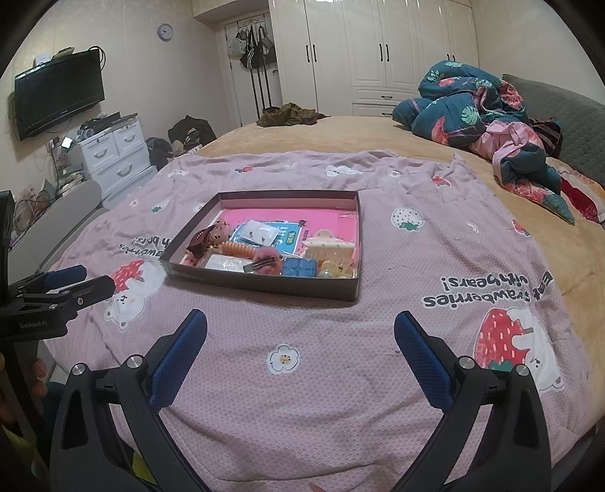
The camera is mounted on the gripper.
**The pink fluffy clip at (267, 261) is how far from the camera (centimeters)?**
30.2

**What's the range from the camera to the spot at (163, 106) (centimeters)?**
174.8

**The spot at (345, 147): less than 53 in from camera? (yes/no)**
Yes.

